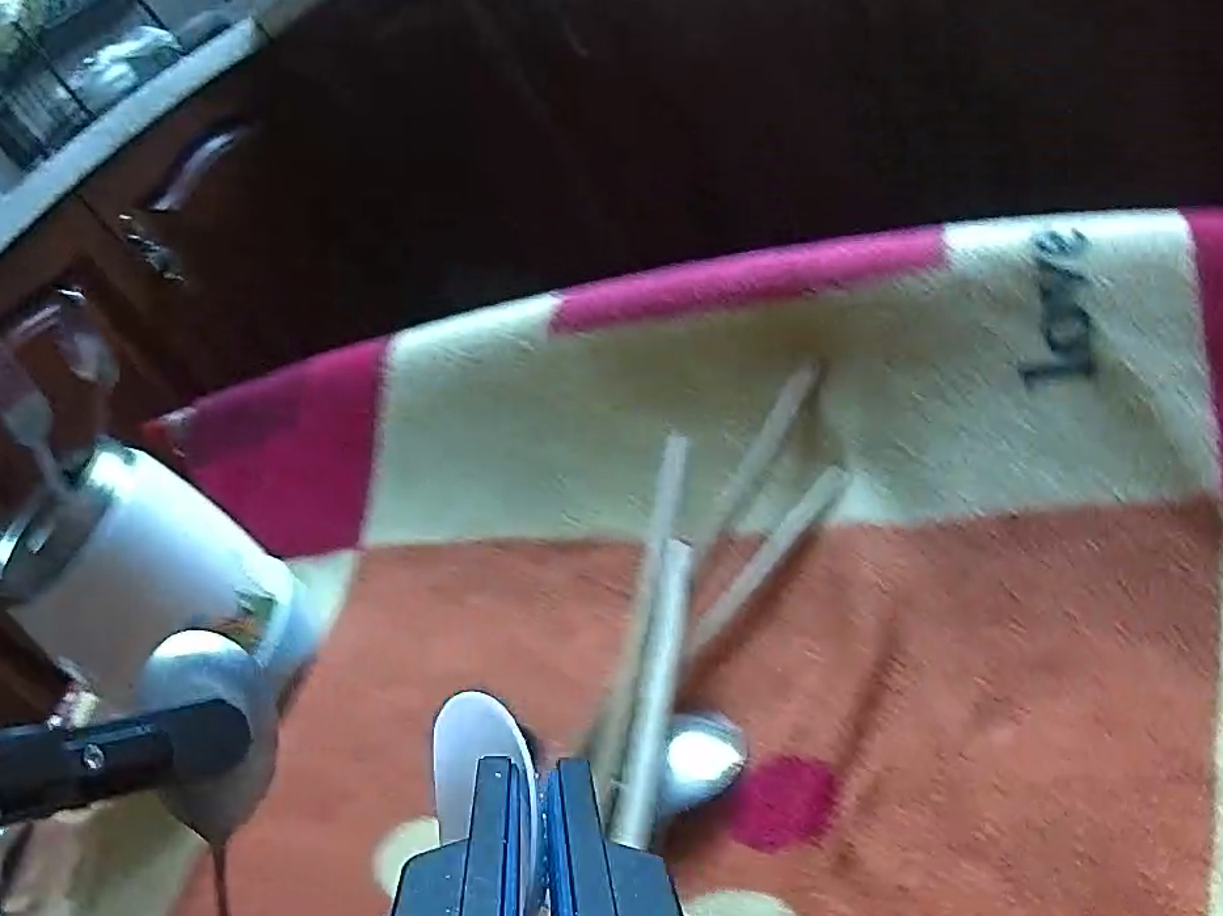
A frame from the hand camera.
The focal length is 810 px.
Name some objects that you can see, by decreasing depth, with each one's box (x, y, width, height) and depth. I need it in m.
1. white cup: [9, 444, 311, 265], 0.294 m
2. wooden chopstick: [695, 360, 130, 203], 0.251 m
3. wooden chopstick: [683, 467, 170, 217], 0.245 m
4. wooden chopstick: [575, 434, 116, 376], 0.218 m
5. metal spoon: [657, 712, 91, 114], 0.212 m
6. wooden chopstick: [612, 537, 80, 312], 0.205 m

